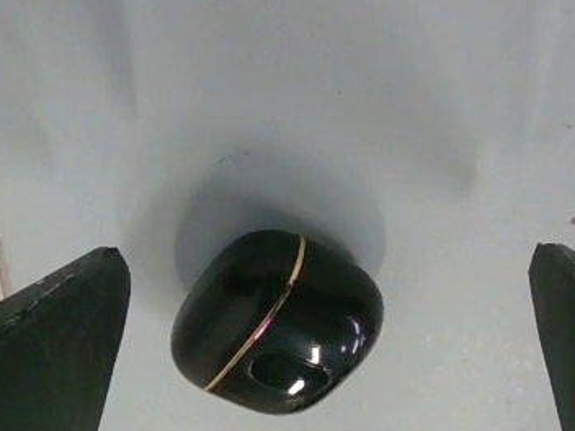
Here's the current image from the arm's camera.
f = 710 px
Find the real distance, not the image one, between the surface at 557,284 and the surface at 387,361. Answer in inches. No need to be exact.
3in.
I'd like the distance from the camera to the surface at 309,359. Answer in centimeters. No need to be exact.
17cm.
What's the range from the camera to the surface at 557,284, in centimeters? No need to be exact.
13cm.
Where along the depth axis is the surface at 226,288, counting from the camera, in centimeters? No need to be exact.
17cm.
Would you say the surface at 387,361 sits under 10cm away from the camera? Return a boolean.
False
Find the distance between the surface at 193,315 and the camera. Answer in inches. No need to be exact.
7in.
